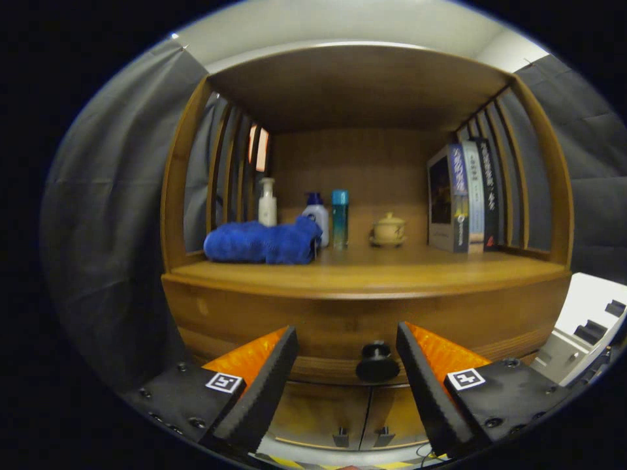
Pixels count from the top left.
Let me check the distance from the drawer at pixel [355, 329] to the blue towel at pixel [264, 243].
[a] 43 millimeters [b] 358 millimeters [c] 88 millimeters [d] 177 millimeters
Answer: d
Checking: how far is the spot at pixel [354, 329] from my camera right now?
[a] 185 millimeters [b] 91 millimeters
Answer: a
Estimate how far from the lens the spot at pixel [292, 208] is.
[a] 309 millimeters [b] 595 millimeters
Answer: b
